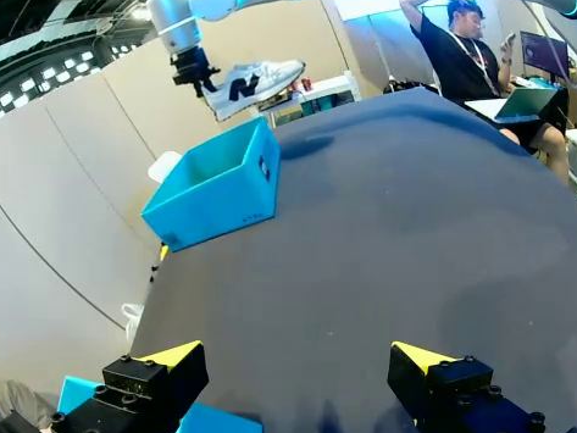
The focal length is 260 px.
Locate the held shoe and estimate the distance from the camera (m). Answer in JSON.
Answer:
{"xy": [255, 78], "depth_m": 0.600}

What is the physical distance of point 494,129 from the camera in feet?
1.678

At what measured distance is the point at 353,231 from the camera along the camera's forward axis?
440mm

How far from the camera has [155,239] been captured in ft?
7.043

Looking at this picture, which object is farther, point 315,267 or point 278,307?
point 315,267

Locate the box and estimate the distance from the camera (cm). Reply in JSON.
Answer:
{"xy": [222, 194], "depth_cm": 52.6}

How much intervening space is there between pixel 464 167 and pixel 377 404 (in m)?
0.481

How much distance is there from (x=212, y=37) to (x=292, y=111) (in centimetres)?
118.4

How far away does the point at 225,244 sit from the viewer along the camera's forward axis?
56.2 centimetres

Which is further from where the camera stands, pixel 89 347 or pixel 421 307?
pixel 89 347

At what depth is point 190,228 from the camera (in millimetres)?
584

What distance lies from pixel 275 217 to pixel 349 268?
23.2 centimetres

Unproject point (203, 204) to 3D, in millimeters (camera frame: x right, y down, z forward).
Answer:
(-185, -29, 540)

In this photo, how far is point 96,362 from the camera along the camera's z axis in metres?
1.026

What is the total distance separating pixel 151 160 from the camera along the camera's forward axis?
7.750 ft

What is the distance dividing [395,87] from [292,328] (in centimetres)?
176.0

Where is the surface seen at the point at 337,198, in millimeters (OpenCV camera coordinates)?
(101, -39, 529)

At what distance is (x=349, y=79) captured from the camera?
1657 millimetres

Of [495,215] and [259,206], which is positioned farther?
[259,206]
